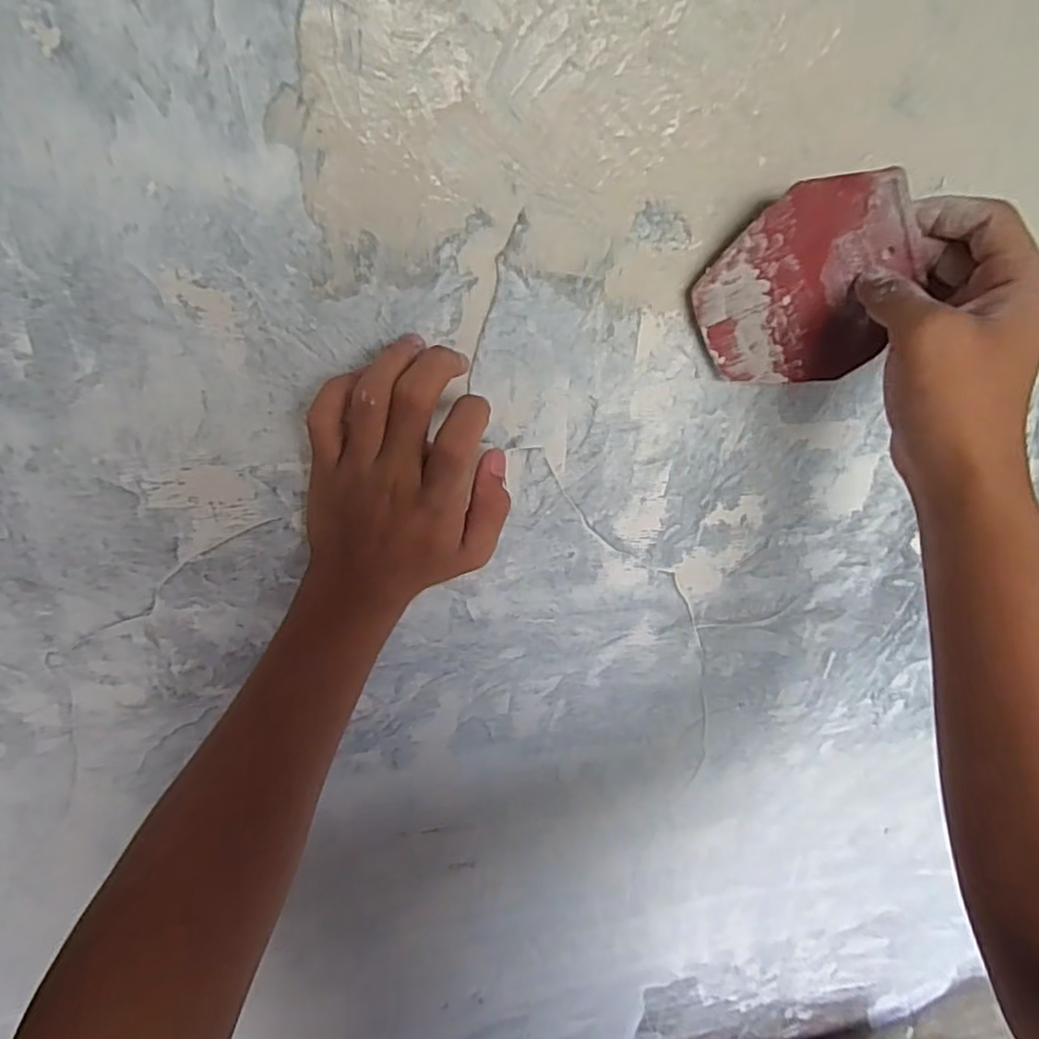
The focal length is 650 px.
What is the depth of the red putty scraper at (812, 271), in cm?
32.1
